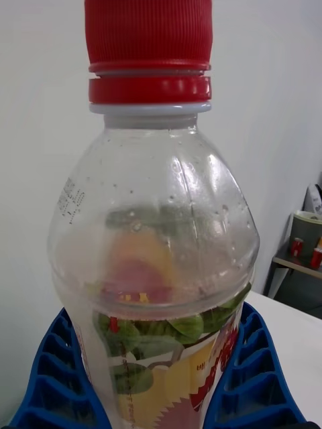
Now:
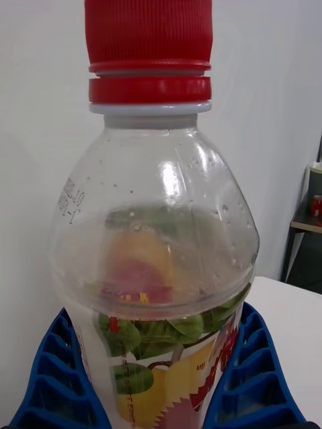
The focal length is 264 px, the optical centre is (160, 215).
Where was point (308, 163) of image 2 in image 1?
[293, 210]
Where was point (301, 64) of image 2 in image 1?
[290, 134]
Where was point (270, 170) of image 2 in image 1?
[260, 206]
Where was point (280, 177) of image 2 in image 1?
[267, 213]
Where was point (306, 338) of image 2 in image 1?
[274, 333]
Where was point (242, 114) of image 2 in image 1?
[246, 162]
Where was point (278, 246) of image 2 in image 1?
[260, 274]
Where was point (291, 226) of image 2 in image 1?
[273, 261]
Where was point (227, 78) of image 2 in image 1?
[240, 140]
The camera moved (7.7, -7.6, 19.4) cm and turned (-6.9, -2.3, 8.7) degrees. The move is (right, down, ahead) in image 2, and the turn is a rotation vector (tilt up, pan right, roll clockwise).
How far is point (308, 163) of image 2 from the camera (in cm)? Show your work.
Same point in image 1: (293, 210)
Lens distortion: small
Corrected for the turn = (293, 210) rotated by (6.9, 2.3, -8.7) degrees = (304, 156)
Disparity in y = 156 - 163 = -7 px, too small to triangulate
Depth ≈ 136.4 cm
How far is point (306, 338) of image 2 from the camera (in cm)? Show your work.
Same point in image 1: (274, 333)
Lens distortion: small
Corrected for the turn = (274, 333) rotated by (6.9, 2.3, -8.7) degrees = (296, 280)
Disparity in y = 280 - 338 = -58 px
Pixels from centre = 280 - 215 = 65 px
Depth = (focal length * move down - pixels from centre * move ahead) / disparity = (264 * (-7.6) - 65 * 19.4) / (-58) = (-2006.4 - 1261) / (-58) = -3267.4 / (-58) = 56.3 cm
